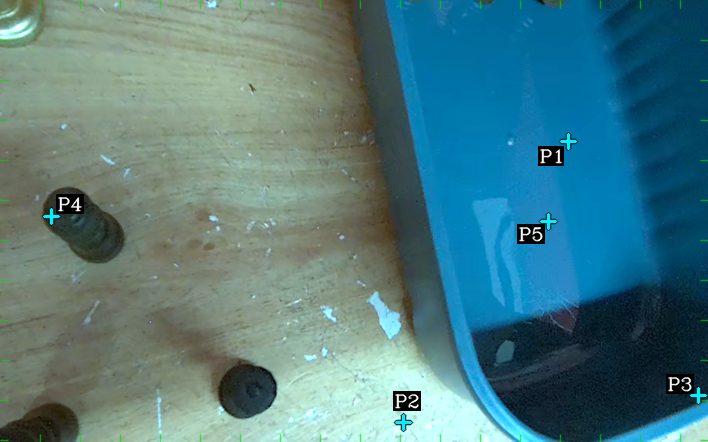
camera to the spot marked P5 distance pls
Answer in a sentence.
The spot marked P5 sits 24.0 cm from the camera.
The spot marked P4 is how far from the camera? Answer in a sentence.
Looking through the camera, the spot marked P4 is about 14.7 cm away.
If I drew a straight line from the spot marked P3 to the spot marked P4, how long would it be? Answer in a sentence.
distance from the spot marked P3 to the spot marked P4 is roughly 22.4 cm
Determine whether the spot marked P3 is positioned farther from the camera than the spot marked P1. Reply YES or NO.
NO
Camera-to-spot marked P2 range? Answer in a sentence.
The distance from the camera to the spot marked P2 comes out to 20.6 cm.
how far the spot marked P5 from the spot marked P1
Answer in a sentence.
The 3D distance between the spot marked P5 and the spot marked P1 comes to 4.2 cm.
